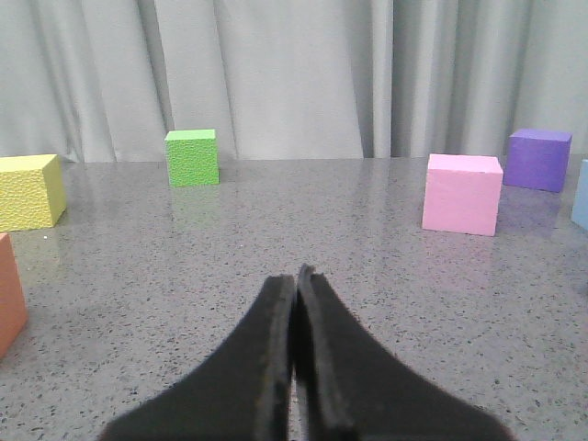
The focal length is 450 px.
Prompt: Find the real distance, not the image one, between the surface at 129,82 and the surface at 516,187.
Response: 541 millimetres

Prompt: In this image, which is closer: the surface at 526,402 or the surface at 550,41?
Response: the surface at 526,402

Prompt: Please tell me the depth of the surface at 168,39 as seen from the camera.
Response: 632 millimetres

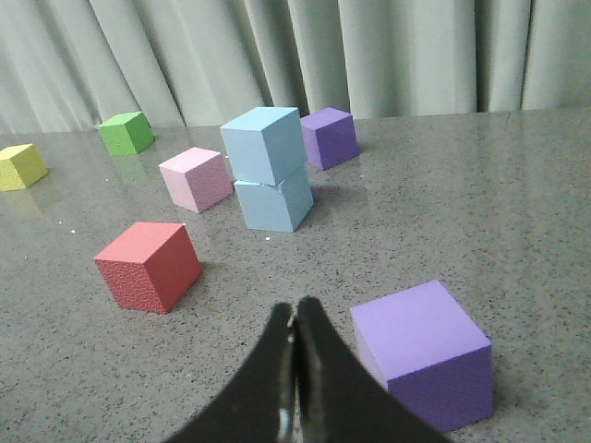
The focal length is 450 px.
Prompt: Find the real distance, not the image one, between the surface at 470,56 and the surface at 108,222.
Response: 554 millimetres

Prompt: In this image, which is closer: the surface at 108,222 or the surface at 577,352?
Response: the surface at 577,352

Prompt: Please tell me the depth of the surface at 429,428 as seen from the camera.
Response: 63 millimetres

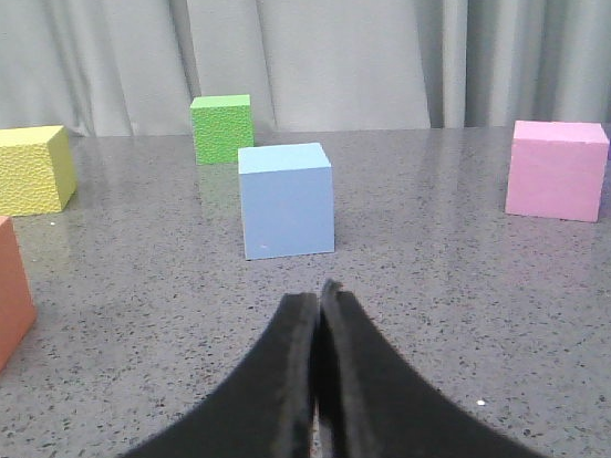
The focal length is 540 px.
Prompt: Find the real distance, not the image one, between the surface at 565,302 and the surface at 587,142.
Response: 137 millimetres

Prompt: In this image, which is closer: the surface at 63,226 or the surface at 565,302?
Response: the surface at 565,302

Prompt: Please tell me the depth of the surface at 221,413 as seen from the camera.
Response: 71 millimetres

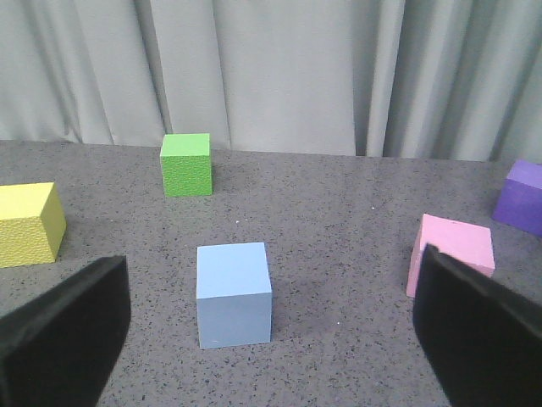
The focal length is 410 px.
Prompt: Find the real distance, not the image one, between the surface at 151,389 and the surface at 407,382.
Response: 200 millimetres

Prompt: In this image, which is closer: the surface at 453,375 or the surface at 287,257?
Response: the surface at 453,375

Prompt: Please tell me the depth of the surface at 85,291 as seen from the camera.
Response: 78 millimetres

